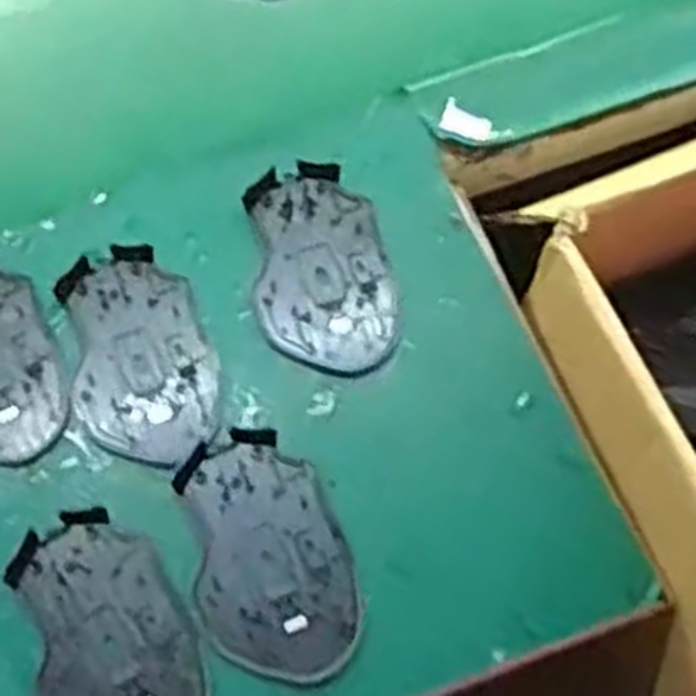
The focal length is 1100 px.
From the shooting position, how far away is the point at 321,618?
0.520m

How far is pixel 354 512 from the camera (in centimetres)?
54.1

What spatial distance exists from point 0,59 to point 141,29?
3.49 inches

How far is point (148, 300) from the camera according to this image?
22.65 inches

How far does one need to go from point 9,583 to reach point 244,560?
0.367 feet

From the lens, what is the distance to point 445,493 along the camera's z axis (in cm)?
54.9

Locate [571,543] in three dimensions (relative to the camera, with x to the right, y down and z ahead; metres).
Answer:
(0.103, 0.091, 0.549)

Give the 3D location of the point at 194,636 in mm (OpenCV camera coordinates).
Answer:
(-71, 132, 514)

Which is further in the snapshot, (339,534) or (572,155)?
(572,155)

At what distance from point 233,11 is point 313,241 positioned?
171 millimetres

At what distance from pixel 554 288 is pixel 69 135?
0.283 m

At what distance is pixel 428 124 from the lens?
63.0cm

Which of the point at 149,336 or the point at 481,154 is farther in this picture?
the point at 481,154

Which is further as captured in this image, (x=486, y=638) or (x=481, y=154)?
(x=481, y=154)

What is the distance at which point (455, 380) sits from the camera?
1.874 feet

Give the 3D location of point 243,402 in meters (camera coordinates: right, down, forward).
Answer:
(-0.053, 0.027, 0.559)

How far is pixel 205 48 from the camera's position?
65.1 centimetres

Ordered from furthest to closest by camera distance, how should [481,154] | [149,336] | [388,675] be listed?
[481,154] > [149,336] > [388,675]

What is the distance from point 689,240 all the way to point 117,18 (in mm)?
364

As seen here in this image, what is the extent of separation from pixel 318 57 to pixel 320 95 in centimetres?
2.8

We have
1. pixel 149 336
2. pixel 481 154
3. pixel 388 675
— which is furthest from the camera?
pixel 481 154

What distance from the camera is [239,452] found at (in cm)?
54.8

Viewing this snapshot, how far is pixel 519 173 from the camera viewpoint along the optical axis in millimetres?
643
